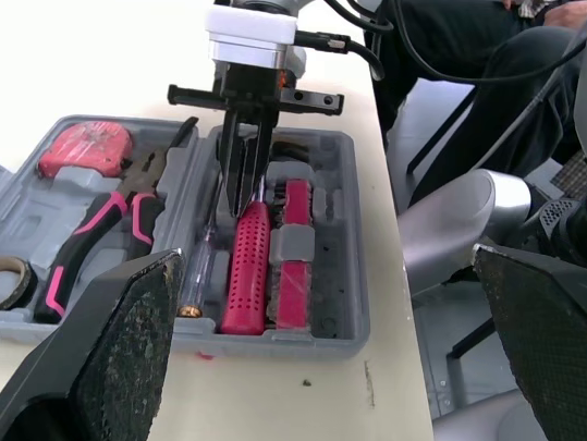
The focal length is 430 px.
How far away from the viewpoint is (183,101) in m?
0.273

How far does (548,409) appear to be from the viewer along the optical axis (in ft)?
0.251

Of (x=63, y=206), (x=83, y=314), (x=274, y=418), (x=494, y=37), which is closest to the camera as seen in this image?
(x=83, y=314)

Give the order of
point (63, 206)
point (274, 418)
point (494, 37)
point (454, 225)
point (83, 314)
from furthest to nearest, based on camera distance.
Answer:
point (494, 37) > point (454, 225) > point (63, 206) > point (274, 418) > point (83, 314)

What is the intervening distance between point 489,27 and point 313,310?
103.1 cm

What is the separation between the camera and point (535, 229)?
0.363 meters

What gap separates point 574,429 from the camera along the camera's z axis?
69mm

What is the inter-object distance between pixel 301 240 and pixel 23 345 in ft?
0.541

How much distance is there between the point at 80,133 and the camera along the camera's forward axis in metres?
0.333

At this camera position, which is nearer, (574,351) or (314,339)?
(574,351)

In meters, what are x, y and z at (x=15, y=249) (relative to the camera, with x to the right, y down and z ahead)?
(-0.172, 0.018, 0.264)

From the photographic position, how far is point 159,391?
0.085 metres

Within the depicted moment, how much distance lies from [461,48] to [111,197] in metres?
1.012

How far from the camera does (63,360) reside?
0.194 ft

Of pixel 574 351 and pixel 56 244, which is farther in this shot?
pixel 56 244

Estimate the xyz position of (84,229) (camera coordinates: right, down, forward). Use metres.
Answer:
(-0.130, 0.005, 0.266)

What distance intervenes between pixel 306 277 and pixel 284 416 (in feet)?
0.252

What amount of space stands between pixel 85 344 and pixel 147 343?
0.060 feet

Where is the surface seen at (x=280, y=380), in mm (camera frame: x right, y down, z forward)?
(-7, 84, 225)

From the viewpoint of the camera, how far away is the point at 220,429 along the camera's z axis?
20.7 cm

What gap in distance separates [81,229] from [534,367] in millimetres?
259

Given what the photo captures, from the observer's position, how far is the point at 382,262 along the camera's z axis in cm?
28.3

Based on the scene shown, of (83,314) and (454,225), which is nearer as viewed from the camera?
(83,314)
